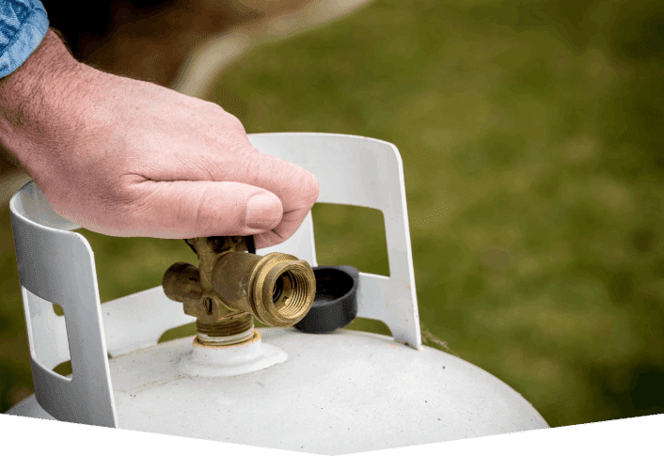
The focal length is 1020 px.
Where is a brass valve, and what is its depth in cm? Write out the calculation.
Position in the image: (239, 289)
Opposite edges: (162, 283), (314, 292)
Size in pixels = √((314 − 162)² + (292 − 283)²) = 152 px
Actual size ≈ 7.0 cm
Depth = focal length × actual size ÷ size in pixels = 1020 × 7.0 ÷ 152 = 47.0 cm
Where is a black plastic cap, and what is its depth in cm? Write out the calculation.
Position in the image: (332, 300)
Opposite edges: (316, 333), (348, 266)
Size in pixels = √((348 − 316)² + (333 − 266)²) = 74 px
Actual size ≈ 4.0 cm
Depth = focal length × actual size ÷ size in pixels = 1020 × 4.0 ÷ 74 = 55.1 cm
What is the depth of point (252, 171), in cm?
45.2
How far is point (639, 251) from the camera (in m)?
0.70
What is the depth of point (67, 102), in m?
0.45
